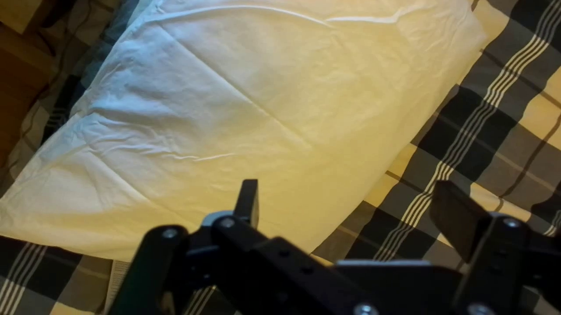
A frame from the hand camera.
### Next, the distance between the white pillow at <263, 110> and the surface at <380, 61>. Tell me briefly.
The distance is about 176 millimetres.

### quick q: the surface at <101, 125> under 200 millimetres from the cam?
no

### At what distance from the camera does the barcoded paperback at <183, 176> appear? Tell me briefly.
I can't spot any barcoded paperback.

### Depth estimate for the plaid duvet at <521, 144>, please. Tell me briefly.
It's roughly 695 millimetres from the lens.

